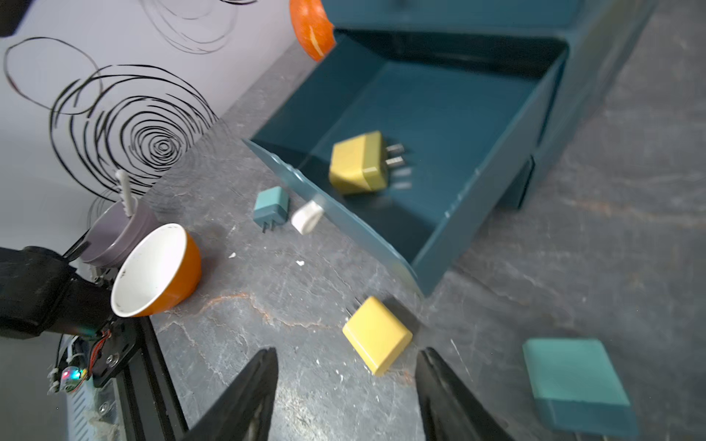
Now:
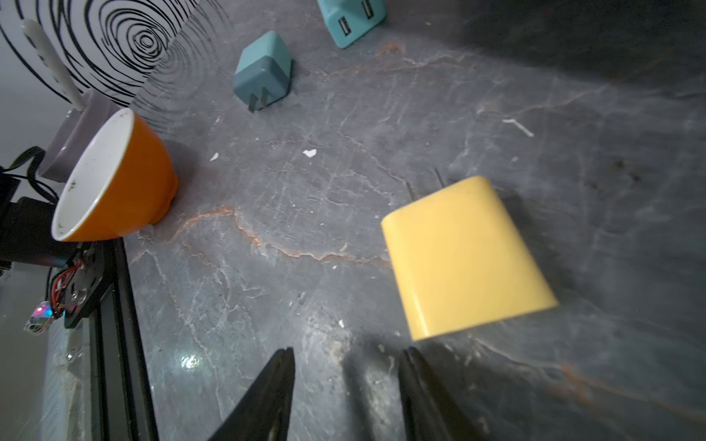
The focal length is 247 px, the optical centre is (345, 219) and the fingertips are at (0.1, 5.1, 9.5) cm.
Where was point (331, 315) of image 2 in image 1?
[312, 357]
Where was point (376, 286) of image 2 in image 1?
[335, 341]
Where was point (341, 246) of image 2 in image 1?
[318, 320]
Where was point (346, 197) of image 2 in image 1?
[321, 292]
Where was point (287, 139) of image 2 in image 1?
[286, 252]
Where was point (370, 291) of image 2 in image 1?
[332, 344]
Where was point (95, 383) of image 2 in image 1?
[130, 427]
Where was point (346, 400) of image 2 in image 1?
[320, 400]
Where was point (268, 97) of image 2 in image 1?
[275, 224]
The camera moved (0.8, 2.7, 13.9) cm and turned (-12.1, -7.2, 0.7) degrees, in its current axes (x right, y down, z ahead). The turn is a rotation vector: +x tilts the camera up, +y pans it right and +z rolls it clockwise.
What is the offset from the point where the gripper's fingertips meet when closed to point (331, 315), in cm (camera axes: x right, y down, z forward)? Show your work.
Same point in image 1: (312, 357)
Lens distortion: small, but non-square pixels can throw off triangulation
Estimated depth ≈ 12.2 cm
Right of the camera ≈ -0.7 cm
Down from the camera ≈ 4.4 cm
From the fingertips = (right, down, depth) - fingertips = (-0.7, 4.4, 12.2) - (0.1, 5.1, 9.5) = (-0.8, -0.7, 2.7) cm
If I closed now, would that point be between the fingertips? no
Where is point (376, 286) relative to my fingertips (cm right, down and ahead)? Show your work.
Same point in image 1: (335, 341)
Lens distortion: small
Without the rotation = (335, 341) rotated by (12.1, 7.2, -0.7) degrees = (367, 282)
Shift in x = 367 - 376 = -9 px, too small to triangulate
Estimated depth ≈ 11.5 cm
Right of the camera ≈ 1.4 cm
Down from the camera ≈ 2.9 cm
From the fingertips = (right, down, depth) - fingertips = (1.4, 2.9, 11.5) - (0.1, 5.1, 9.5) = (1.3, -2.2, 2.0) cm
If I closed now, would that point be between the fingertips? no
